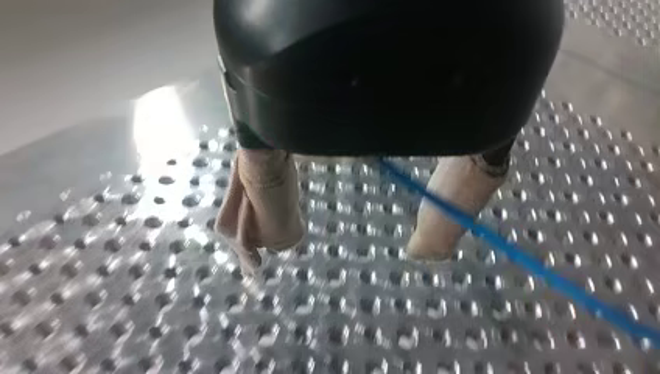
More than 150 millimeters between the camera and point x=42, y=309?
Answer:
Yes.
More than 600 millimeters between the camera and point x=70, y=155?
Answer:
No.
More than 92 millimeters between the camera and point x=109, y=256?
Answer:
Yes.
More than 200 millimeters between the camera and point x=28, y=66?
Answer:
Yes.
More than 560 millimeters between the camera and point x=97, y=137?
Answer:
No.
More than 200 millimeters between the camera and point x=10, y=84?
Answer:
Yes.
